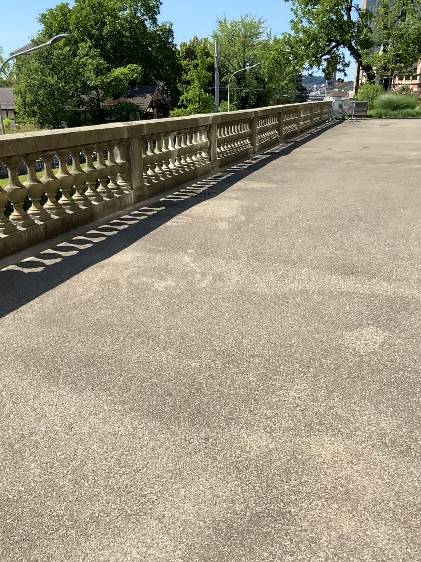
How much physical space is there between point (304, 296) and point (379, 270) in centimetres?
91

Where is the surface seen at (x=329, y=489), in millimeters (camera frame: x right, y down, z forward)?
(475, 855, 1864)

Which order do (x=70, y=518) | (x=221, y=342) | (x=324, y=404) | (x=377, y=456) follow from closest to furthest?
(x=70, y=518), (x=377, y=456), (x=324, y=404), (x=221, y=342)

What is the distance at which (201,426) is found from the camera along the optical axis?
2219 millimetres

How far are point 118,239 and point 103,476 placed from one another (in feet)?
10.9

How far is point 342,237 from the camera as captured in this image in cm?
496

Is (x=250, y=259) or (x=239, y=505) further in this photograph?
(x=250, y=259)

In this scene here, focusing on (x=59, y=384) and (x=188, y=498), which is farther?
(x=59, y=384)

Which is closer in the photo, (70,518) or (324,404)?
(70,518)

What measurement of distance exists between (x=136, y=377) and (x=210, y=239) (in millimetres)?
2568

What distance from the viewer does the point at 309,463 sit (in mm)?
1998

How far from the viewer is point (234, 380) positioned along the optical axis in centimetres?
258

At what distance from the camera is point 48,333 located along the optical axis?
3.06 metres

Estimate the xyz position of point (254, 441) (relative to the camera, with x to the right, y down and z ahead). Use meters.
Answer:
(0.20, 0.75, 2.12)

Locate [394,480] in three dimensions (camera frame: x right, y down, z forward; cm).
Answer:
(76, 84, 191)

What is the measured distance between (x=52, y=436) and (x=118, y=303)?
1.46 metres

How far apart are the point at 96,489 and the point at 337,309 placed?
216cm

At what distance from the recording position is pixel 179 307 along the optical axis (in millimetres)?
3438

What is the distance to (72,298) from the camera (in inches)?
141

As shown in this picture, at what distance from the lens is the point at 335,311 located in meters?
3.37

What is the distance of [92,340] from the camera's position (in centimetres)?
298

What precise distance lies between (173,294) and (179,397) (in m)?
1.32

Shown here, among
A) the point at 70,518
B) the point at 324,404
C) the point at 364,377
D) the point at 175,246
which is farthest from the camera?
the point at 175,246
